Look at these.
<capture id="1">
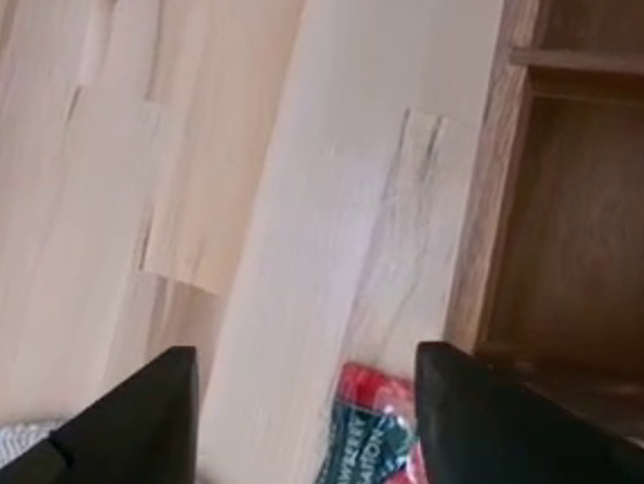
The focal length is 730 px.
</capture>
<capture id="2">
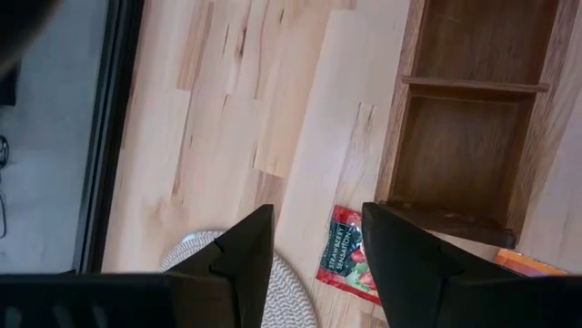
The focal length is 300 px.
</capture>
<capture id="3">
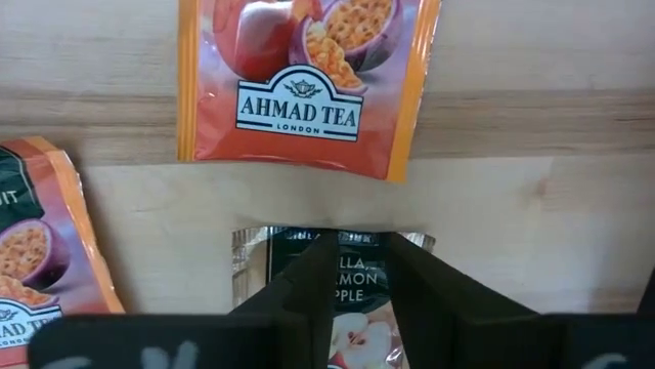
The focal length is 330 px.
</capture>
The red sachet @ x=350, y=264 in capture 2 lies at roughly 23.7 centimeters from the camera.
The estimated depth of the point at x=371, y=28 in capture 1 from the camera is 24.6 centimeters.
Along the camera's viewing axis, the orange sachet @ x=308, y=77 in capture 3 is 8.8 centimeters out.
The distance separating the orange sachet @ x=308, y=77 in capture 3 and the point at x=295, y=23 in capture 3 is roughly 1.4 centimeters.
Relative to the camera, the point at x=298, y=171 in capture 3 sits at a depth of 9.9 centimeters.
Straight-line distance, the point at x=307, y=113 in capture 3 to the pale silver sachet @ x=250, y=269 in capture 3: 5.3 centimeters.
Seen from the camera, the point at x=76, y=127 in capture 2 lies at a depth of 181.9 centimeters.
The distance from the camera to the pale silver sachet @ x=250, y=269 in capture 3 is 10.7 centimeters.
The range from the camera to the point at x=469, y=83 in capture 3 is 9.5 centimeters.
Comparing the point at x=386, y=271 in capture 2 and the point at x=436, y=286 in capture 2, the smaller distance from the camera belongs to the point at x=436, y=286 in capture 2.
